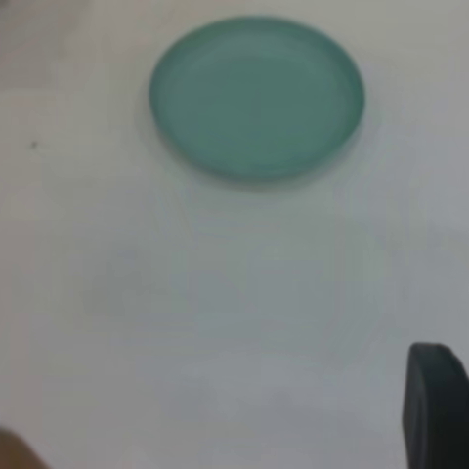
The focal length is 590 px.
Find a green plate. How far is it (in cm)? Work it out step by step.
Position in the image: (257, 97)
Edges: (150, 97), (363, 97)
Apparent size = 363 - 150 = 213 px
Real size ~ 20.3 cm
Depth = focal length * real size / apparent size = 590 * 20.3 / 213 = 56.2 cm
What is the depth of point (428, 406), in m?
0.101
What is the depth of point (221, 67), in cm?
59.3
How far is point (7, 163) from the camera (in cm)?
53.9
